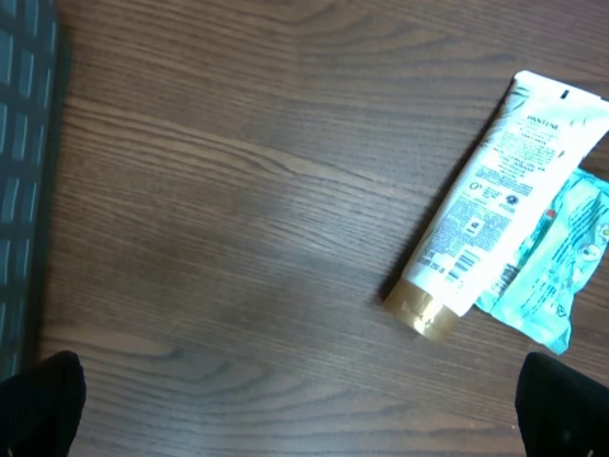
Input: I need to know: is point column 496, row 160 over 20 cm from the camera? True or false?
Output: True.
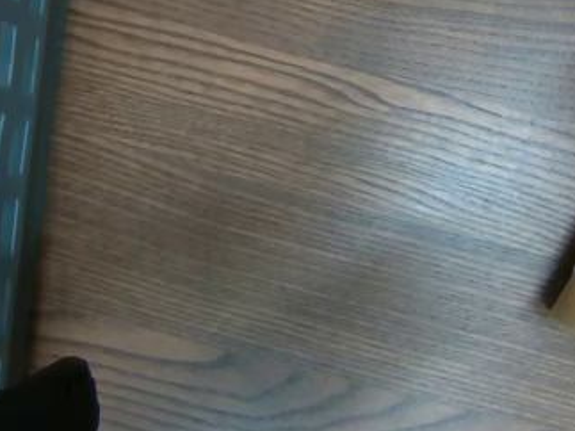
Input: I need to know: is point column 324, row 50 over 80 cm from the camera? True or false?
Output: False.
